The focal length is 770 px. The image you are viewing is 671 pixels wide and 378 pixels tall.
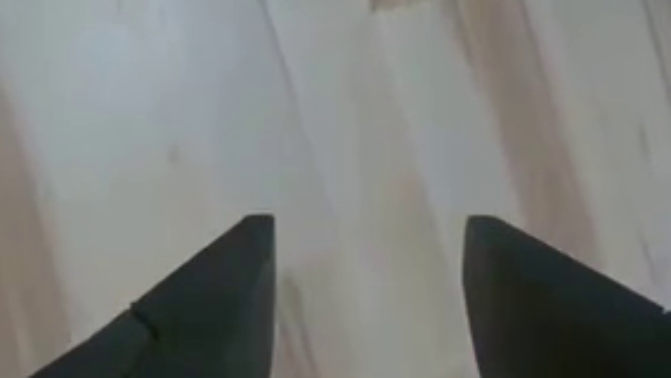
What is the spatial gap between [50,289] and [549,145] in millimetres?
213

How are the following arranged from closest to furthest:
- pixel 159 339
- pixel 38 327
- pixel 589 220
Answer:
pixel 159 339 < pixel 38 327 < pixel 589 220

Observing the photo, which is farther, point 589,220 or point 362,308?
point 589,220

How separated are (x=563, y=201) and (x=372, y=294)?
10.5cm

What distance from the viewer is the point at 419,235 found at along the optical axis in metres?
0.30

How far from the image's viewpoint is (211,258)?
0.09 meters

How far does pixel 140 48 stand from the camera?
0.25 m

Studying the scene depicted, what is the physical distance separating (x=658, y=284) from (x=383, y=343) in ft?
0.51

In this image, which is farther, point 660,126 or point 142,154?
point 660,126

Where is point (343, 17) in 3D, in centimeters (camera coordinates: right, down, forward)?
(0.3, -6.5, 28.7)

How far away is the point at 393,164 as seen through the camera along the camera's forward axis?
0.30 m

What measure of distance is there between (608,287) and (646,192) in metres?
0.31

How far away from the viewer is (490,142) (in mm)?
321

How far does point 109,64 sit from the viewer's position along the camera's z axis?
0.24m

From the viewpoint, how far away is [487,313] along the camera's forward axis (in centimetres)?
10.0

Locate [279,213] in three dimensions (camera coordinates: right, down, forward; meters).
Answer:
(-0.020, 0.008, 0.271)

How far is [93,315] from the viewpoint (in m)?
0.24

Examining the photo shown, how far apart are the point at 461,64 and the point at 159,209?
0.457 ft

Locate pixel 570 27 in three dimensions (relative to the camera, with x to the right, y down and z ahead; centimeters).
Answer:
(10.6, -7.4, 34.8)

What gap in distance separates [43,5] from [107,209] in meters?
0.07

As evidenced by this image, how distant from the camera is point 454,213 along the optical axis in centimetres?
31.0

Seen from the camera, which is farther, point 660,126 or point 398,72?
point 660,126

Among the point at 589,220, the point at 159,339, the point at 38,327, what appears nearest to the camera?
the point at 159,339
